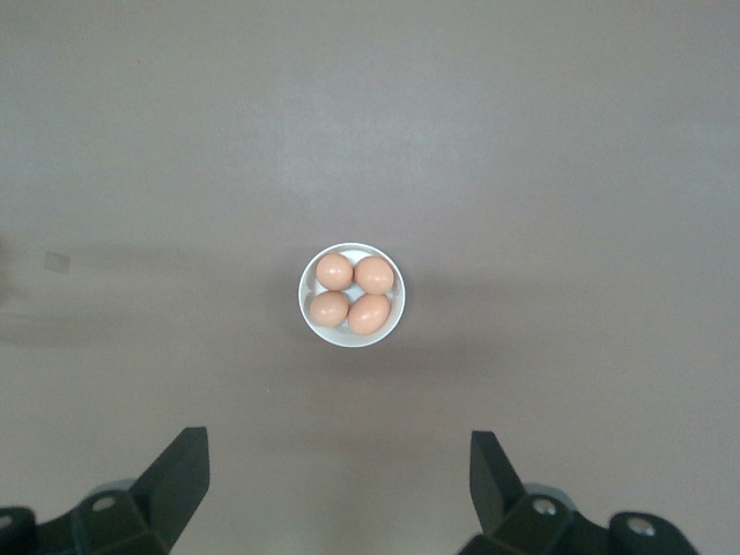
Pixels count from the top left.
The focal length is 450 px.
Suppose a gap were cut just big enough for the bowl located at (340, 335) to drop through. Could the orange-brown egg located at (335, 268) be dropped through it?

Yes

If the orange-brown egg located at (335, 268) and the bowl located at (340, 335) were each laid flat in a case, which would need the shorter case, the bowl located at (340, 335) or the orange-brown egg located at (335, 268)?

The orange-brown egg

